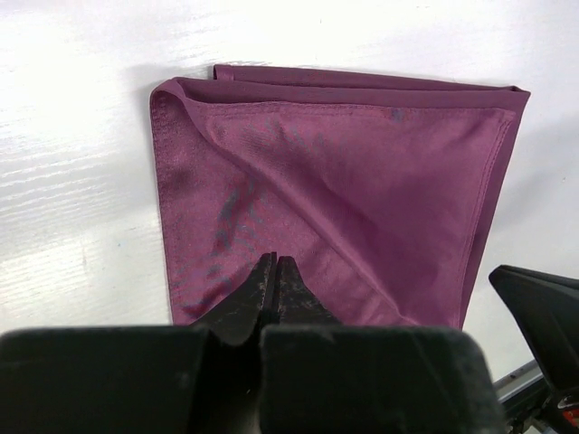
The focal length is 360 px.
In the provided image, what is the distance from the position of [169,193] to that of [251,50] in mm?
84

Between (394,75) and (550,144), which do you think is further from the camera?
(550,144)

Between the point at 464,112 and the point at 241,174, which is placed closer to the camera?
the point at 241,174

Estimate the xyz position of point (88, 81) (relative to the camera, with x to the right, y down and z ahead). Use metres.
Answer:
(-0.091, -0.063, 0.157)

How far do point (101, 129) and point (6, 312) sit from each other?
10.6cm

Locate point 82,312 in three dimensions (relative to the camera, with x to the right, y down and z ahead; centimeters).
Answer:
(-11.5, 5.0, 19.3)

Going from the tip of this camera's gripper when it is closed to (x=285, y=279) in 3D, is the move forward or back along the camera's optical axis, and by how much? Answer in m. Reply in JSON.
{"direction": "back", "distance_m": 0.040}

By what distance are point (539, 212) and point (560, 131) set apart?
74 mm

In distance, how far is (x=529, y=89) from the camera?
0.872ft

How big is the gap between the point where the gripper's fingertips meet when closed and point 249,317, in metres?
0.07

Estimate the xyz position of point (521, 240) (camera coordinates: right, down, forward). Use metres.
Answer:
(0.219, 0.018, 0.334)

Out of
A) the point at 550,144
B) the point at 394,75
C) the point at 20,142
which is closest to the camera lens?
the point at 20,142

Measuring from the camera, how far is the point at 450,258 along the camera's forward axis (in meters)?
0.29

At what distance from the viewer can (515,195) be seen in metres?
0.30

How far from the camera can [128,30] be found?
156 millimetres

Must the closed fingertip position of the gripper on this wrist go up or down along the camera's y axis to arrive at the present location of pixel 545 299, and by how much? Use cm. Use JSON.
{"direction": "down", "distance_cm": 3.1}

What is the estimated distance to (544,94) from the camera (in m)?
0.27

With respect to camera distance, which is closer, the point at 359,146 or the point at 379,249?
the point at 359,146

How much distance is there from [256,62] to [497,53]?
0.570 ft

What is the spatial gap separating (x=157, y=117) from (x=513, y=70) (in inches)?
9.70

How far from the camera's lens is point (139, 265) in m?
0.20

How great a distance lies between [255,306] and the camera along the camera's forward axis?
0.09 m

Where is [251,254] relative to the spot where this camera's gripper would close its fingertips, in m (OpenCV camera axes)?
(-0.019, 0.004, 0.070)

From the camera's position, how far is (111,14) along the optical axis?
15.2 centimetres

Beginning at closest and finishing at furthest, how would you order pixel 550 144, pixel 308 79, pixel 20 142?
1. pixel 20 142
2. pixel 308 79
3. pixel 550 144

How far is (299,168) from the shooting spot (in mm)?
206
